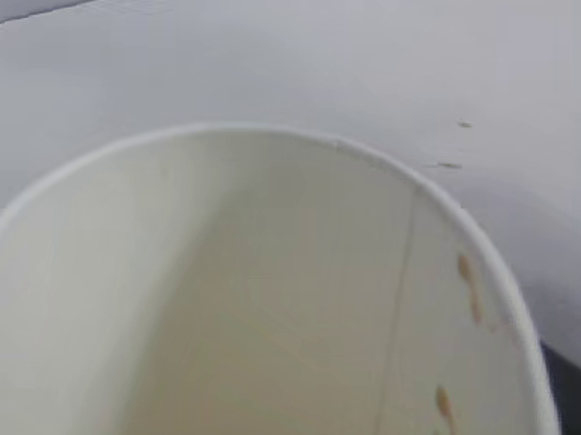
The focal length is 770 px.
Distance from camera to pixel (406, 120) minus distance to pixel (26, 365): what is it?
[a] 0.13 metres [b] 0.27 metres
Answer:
b
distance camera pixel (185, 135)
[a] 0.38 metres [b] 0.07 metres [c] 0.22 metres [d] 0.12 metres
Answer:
d
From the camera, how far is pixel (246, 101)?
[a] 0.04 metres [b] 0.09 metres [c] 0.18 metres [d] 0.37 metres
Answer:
d
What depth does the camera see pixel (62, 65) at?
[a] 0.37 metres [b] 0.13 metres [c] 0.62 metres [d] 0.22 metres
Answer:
a
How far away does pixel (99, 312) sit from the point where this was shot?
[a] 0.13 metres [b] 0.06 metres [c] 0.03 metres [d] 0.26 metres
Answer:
a
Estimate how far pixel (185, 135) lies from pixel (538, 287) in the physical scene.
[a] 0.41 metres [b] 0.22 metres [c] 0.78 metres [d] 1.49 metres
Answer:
b
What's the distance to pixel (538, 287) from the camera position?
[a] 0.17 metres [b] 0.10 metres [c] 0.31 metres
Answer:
c
